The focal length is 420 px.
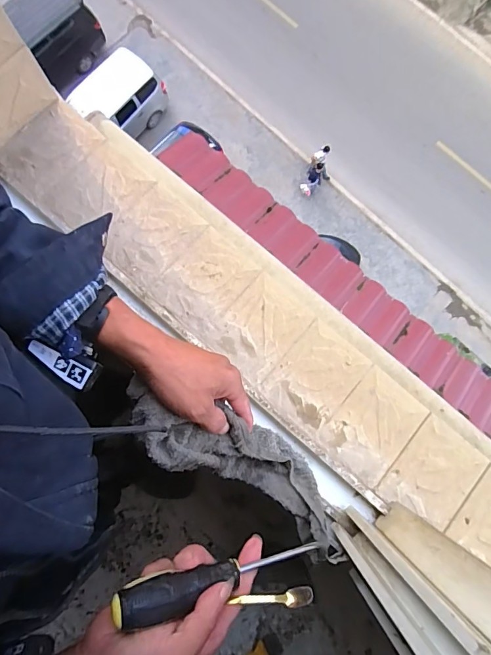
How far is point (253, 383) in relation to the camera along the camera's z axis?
0.551m

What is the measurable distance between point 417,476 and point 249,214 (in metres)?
1.016

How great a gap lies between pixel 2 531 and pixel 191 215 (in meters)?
0.462

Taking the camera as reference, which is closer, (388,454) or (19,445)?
(19,445)

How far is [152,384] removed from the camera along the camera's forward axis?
403mm

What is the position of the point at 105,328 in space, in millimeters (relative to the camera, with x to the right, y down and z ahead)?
(-128, 1, 383)

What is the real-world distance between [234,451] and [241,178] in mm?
1111

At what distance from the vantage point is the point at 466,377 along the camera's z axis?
51.28 inches

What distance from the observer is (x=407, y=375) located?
1.983 ft

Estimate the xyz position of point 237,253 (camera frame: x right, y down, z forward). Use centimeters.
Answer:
(-1.1, -10.4, 58.8)

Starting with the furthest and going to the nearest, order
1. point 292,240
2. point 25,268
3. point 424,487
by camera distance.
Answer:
point 292,240, point 424,487, point 25,268

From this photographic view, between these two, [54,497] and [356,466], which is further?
[356,466]

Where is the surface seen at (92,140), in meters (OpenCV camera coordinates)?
(-0.220, -0.268, 0.601)

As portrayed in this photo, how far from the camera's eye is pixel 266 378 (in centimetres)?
55.5

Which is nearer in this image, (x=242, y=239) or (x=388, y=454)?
(x=388, y=454)

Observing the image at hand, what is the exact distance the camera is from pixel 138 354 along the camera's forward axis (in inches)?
15.39

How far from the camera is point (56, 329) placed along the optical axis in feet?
1.174

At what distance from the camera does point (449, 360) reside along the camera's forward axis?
1.304 meters

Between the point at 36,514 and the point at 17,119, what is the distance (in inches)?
22.03

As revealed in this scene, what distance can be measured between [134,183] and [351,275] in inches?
35.97

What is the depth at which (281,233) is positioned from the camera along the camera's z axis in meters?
1.359

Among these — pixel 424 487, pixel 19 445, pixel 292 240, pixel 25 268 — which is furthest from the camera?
pixel 292 240

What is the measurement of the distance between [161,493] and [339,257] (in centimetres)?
89.9
